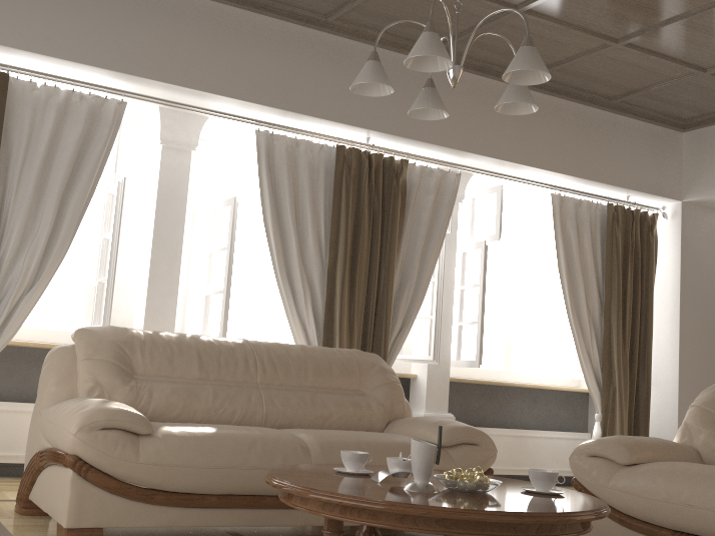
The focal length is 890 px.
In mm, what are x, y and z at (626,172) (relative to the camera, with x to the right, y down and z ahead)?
(2017, -718, 6817)

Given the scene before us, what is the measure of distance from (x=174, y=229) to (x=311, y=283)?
0.92 metres

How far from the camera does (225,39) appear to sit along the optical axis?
5151mm

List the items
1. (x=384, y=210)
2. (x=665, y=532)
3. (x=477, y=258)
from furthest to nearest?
(x=477, y=258) → (x=384, y=210) → (x=665, y=532)

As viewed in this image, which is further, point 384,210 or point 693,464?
point 384,210

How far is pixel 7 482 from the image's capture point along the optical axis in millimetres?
4956

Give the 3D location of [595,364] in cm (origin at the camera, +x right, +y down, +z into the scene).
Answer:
(176, 71, 676)

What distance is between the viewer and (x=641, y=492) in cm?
394

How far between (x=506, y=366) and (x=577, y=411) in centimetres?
77

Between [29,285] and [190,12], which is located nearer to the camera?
[29,285]

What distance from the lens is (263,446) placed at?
12.5 ft

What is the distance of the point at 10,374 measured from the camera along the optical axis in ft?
17.2

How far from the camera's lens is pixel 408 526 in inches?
103

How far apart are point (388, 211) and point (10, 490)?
281 centimetres

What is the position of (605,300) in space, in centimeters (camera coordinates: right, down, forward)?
(184, 24, 676)

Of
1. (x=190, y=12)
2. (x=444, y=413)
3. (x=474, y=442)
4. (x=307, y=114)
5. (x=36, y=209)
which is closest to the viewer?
(x=474, y=442)

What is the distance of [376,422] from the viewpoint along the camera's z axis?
15.4 ft

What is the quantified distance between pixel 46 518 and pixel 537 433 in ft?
14.1

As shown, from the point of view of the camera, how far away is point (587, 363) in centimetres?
671

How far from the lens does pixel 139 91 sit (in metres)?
5.12

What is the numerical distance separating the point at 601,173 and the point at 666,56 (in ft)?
3.79

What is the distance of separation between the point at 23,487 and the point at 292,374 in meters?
1.40

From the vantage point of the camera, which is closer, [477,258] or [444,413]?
[444,413]
